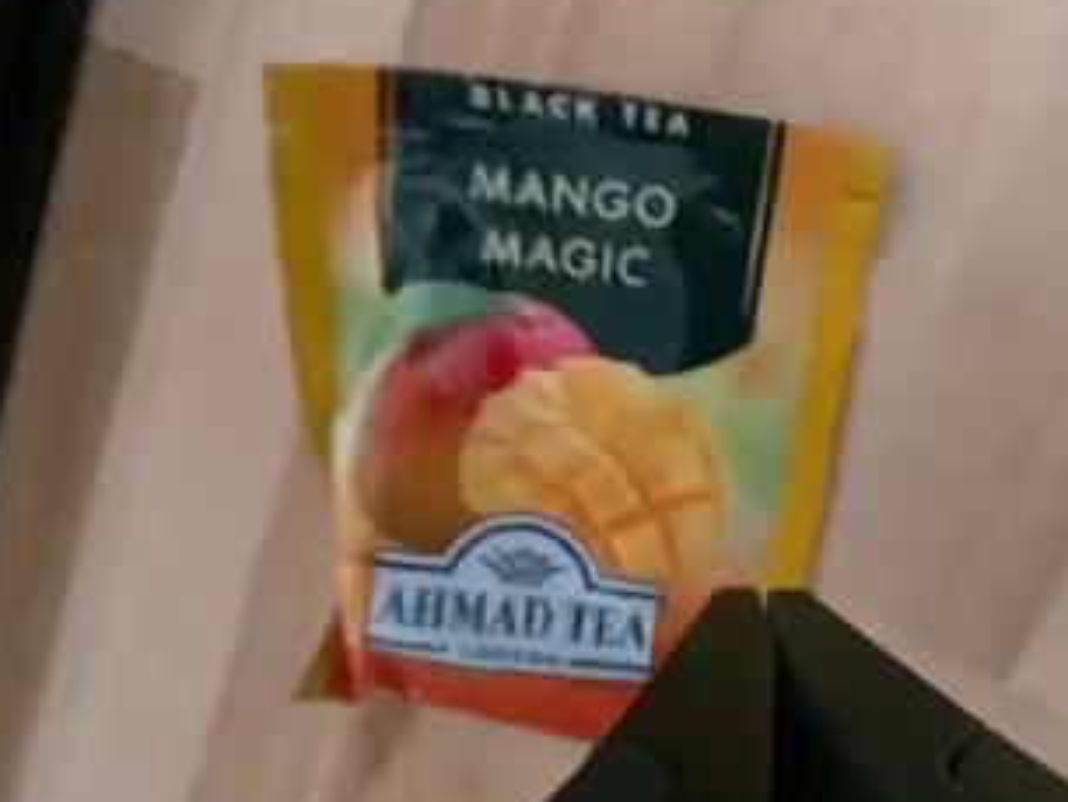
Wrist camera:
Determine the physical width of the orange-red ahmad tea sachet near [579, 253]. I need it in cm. 6.1 cm
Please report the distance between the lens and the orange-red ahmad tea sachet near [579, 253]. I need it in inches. 4.9 in
